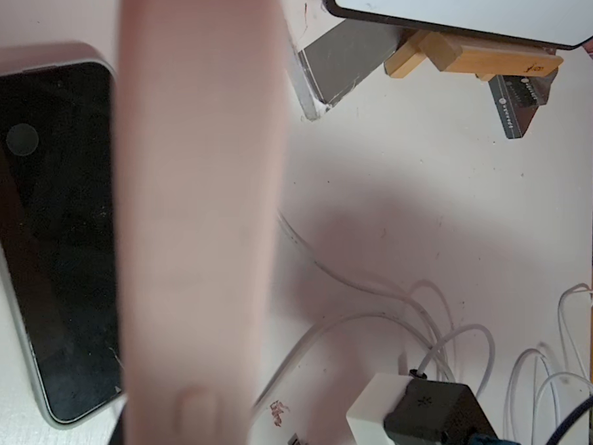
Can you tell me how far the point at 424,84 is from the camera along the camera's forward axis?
1.387 ft

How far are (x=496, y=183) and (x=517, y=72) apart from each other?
0.410 feet

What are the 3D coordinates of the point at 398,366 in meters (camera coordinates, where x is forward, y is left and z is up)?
(0.394, -0.071, -0.102)

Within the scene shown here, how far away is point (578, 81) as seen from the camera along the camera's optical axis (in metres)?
0.726

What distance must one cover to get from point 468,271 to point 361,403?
286 millimetres

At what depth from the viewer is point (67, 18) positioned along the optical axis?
0.183 metres

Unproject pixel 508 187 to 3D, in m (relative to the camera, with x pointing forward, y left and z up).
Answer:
(0.549, -0.212, 0.040)

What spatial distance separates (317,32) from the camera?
0.301 meters

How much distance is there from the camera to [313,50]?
29.9 cm

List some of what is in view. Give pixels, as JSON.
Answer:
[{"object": "pink-cased phone", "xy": [194, 186]}]

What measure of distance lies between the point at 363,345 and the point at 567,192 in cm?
44.3

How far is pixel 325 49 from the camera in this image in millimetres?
307

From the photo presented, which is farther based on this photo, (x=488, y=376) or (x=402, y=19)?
(x=488, y=376)

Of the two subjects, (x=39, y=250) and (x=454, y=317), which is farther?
(x=454, y=317)

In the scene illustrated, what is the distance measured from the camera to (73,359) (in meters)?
0.185

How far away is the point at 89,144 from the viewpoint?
18.5cm

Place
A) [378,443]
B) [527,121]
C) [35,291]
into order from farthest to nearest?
[527,121] → [378,443] → [35,291]

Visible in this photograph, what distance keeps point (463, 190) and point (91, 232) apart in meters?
0.375
